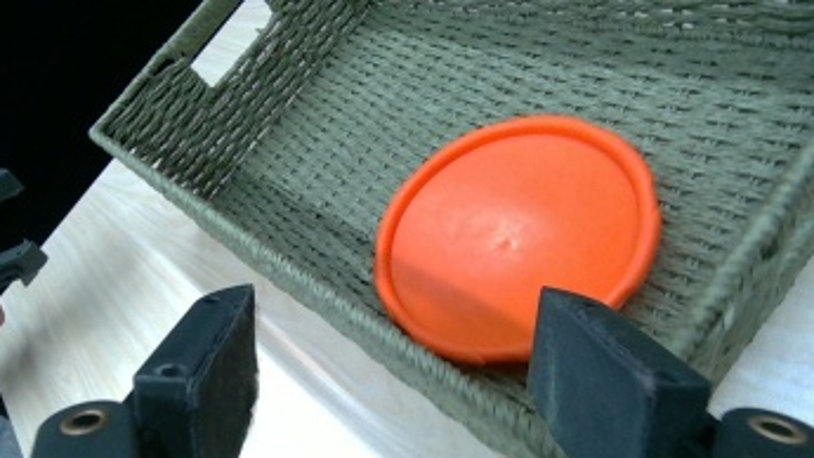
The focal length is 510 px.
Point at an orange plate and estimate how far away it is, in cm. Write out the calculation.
Position in the image: (522, 213)
Edge pixels: (388, 307), (643, 163)
Size in the image = √((643 - 388)² + (307 - 163)²) = 293 px
True size ≈ 14.5 cm
Distance = focal length · true size / size in the image = 510 · 14.5 / 293 = 25.2 cm
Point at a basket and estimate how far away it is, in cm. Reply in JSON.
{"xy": [279, 149], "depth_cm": 43.7}
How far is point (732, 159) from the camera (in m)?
0.25
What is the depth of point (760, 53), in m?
0.27
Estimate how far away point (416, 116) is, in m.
0.38
